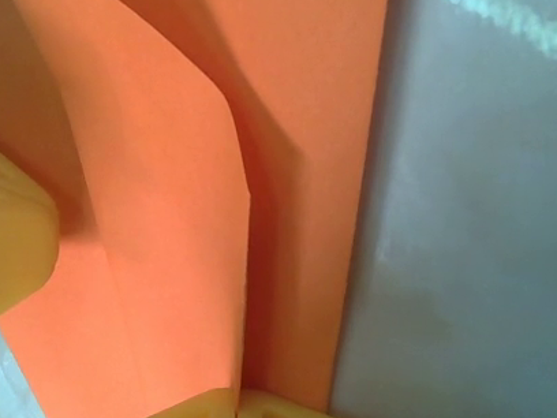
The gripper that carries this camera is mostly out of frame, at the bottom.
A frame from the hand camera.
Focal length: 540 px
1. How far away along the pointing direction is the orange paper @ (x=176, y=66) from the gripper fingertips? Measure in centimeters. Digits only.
1.4
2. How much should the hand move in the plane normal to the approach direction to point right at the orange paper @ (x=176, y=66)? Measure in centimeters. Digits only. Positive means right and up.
[-1.0, 5.7]
